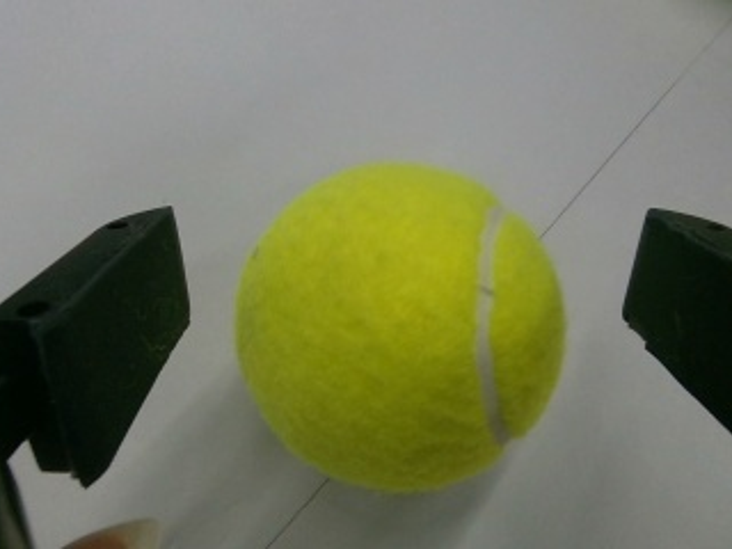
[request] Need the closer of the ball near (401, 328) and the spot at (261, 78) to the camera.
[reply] the ball near (401, 328)
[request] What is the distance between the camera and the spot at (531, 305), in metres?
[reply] roughly 0.081 metres
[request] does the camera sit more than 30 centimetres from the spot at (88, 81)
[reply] no
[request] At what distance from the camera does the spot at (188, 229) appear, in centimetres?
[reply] roughly 14.5 centimetres
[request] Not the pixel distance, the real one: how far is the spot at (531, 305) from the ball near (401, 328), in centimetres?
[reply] roughly 2.4 centimetres
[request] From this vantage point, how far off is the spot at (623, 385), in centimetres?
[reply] roughly 13.9 centimetres
